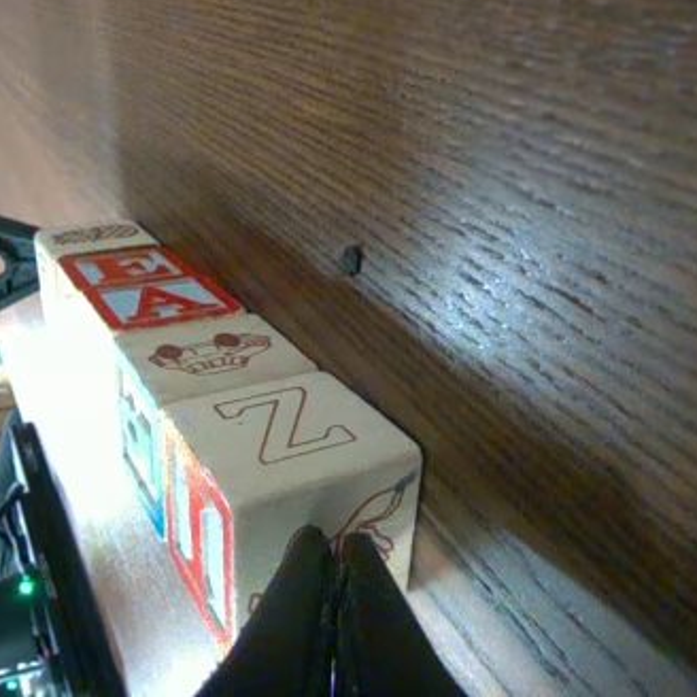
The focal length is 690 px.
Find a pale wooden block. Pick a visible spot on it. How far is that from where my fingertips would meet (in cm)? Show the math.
Where the fingertips would meet: at (328, 566), depth ≈ 9.5 cm
Pale wooden block: at (290, 460), depth ≈ 9.6 cm
Ahead = object depth - fingertip depth = 9.6 - 9.5 = 0.1 cm
Right of the fingertips ≈ -0.5 cm
Down from the fingertips ≈ -1.4 cm
Distance = √(ahead² + right² + down²) = √(0.1² + (-0.5)² + (-1.4)²) = 1.5 cm
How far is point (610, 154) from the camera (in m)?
0.066
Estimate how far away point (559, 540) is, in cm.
8.0
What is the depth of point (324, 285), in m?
0.120
